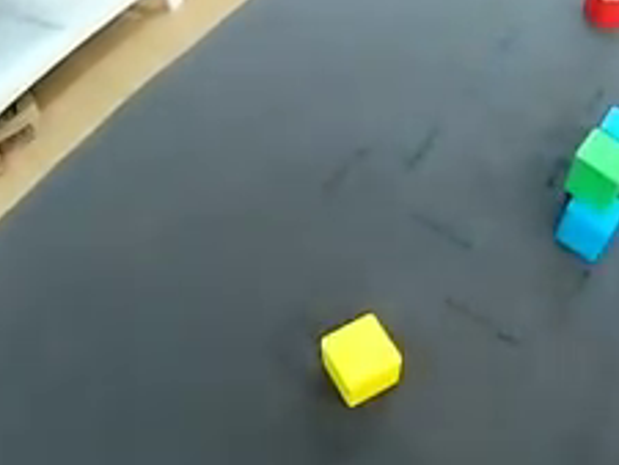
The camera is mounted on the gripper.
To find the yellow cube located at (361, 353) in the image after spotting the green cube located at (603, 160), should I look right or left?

left

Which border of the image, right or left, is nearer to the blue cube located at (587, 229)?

right

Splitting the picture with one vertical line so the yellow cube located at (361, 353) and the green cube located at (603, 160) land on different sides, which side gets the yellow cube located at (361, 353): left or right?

left

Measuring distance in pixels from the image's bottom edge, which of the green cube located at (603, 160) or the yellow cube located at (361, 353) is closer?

the yellow cube

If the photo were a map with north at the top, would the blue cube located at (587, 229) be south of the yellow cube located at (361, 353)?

no

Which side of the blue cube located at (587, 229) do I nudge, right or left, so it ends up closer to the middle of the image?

right

